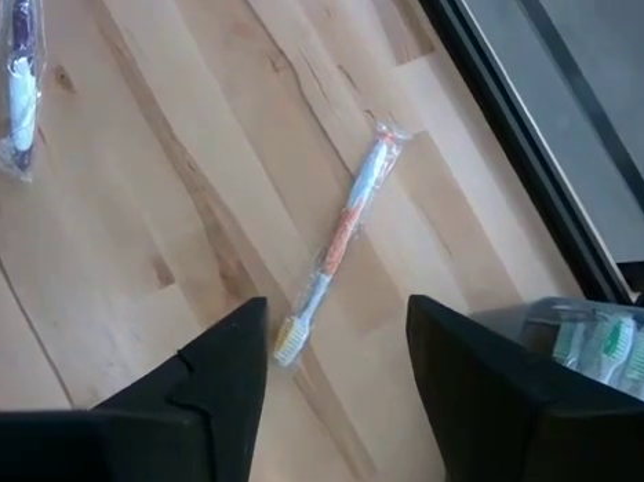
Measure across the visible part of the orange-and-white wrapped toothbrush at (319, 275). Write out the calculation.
Physical size ≈ 19.3 cm
Opposite edges: (276, 362), (395, 127)
Size in pixels = √((395 − 276)² + (362 − 127)²) = 263 px
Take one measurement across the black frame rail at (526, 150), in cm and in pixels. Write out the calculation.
Physical size ≈ 2.9 cm
Opposite edges: (509, 161), (543, 141)
Size in pixels = √((543 − 509)² + (161 − 141)²) = 39 px
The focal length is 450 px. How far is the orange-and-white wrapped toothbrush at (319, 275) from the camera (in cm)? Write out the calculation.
Depth = focal length × physical size / size in pixels = 450 × 19.3 / 263 = 33.0 cm
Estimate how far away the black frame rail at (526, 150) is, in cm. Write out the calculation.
Depth = focal length × physical size / size in pixels = 450 × 2.9 / 39 = 33.5 cm
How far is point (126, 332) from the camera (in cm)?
27.9
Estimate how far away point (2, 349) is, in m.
0.263
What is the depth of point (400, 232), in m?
0.331
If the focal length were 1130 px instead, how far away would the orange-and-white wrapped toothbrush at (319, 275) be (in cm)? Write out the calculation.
Depth = focal length × physical size / size in pixels = 1130 × 19.3 / 263 = 82.9 cm
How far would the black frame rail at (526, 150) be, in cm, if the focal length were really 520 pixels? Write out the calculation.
Depth = focal length × physical size / size in pixels = 520 × 2.9 / 39 = 38.7 cm
